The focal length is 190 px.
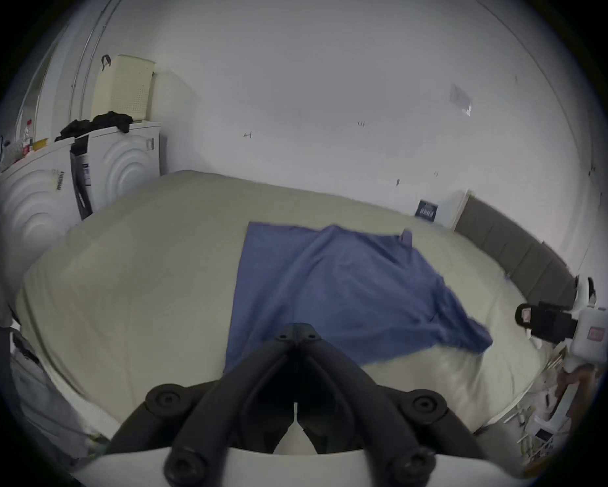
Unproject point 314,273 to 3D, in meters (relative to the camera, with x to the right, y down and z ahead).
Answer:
(0.024, 0.066, 0.410)

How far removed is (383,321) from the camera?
12.73 inches

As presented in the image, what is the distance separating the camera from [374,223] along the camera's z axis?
78.4 centimetres

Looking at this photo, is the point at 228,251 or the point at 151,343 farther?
the point at 228,251

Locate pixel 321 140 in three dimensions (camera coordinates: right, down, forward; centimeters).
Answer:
(10.3, -60.2, 98.1)

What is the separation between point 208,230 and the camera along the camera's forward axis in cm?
47.8

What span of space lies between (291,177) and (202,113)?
29.06 inches

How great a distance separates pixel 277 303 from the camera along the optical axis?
0.316m

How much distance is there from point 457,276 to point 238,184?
1.079 metres

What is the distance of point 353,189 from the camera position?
1.123m

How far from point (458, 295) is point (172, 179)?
1.370m

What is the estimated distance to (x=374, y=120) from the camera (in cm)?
89.8

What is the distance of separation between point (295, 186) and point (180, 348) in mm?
1062

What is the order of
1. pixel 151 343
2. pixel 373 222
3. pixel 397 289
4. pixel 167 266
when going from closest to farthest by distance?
pixel 151 343 < pixel 167 266 < pixel 397 289 < pixel 373 222

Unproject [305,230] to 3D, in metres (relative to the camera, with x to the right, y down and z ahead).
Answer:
(0.005, -0.041, 0.566)

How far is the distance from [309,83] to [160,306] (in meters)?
1.194

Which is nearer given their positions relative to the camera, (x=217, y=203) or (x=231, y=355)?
(x=231, y=355)

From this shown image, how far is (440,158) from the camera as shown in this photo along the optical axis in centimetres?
96.2

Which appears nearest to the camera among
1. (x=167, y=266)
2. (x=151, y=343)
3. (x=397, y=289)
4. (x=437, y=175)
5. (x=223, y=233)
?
(x=151, y=343)

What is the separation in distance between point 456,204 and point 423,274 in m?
1.117

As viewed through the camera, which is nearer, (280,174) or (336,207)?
(336,207)

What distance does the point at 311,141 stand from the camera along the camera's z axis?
0.988 metres

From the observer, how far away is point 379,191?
1.121m
